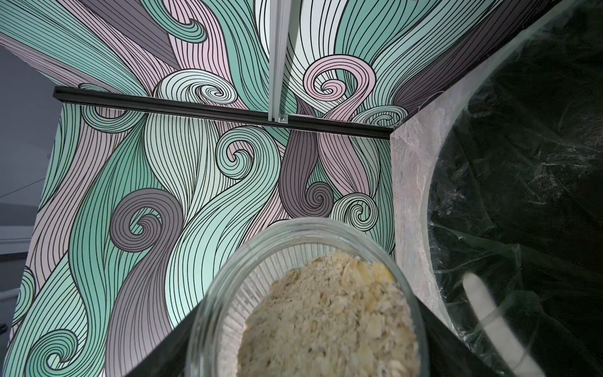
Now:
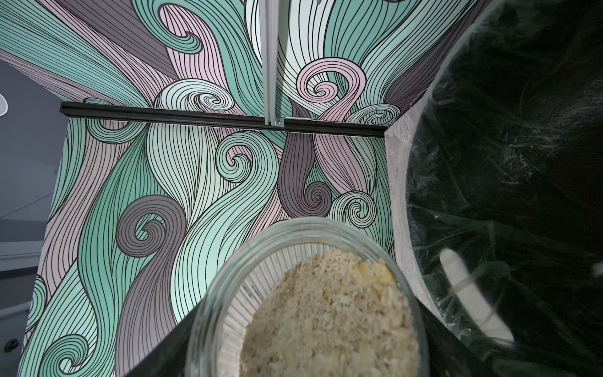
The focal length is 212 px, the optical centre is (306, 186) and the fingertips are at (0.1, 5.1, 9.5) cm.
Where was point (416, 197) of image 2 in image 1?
[439, 216]
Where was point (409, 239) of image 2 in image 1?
[426, 257]
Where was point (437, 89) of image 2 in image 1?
[473, 100]
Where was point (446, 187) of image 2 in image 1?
[472, 206]
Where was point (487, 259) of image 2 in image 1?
[515, 288]
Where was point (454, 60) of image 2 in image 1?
[499, 69]
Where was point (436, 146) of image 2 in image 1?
[465, 162]
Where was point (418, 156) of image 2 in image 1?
[444, 172]
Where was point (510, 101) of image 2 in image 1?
[549, 117]
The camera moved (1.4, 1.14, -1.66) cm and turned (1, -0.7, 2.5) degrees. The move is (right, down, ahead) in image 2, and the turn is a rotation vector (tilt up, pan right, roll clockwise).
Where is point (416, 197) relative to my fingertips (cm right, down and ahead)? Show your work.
Match in image 1: (439, 216)
Lens distortion: small
Corrected for the turn = (439, 216) rotated by (-1, 0.7, -2.5) degrees = (444, 214)
Shift in x = 444 − 416 = 28 px
Pixels from centre = 444 − 306 = 138 px
Depth = (focal length × move right − pixels from centre × move ahead) / shift = (212 × 1.4 − 138 × (-1.66)) / 28 = (296.8 − (-229.08)) / 28 = 525.88 / 28 = 18.8 cm
Right of the camera = (x − centre x) × depth / focal length = (416 − 306) × 18.8 / 212 = 9.8 cm
Down from the camera = (y − centre y) × depth / focal length = (197 − 186) × 18.8 / 212 = 1.0 cm
From the fingertips = (right, down, depth) − fingertips = (9.8, 1.0, 18.8) − (0.1, 5.1, 9.5) = (9.7, -4.1, 9.3) cm
Would the fingertips close on that exact spot? no
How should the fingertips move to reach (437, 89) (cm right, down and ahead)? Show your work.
Match in image 1: (473, 100)
Lens distortion: small
Corrected for the turn = (473, 100) rotated by (-1, 0.7, -2.5) degrees = (472, 96)
Shift in x = 472 − 437 = 35 px
Pixels from centre = 472 − 306 = 166 px
Depth = (focal length × move right − pixels from centre × move ahead) / shift = (212 × 1.4 − 166 × (-1.66)) / 35 = (296.8 − (-275.56)) / 35 = 572.36 / 35 = 16.4 cm
Right of the camera ≈ 10.0 cm
Down from the camera ≈ -7.0 cm
From the fingertips = (right, down, depth) − fingertips = (10.0, -7.0, 16.4) − (0.1, 5.1, 9.5) = (9.9, -12.1, 6.9) cm
Would the fingertips close on that exact spot? no
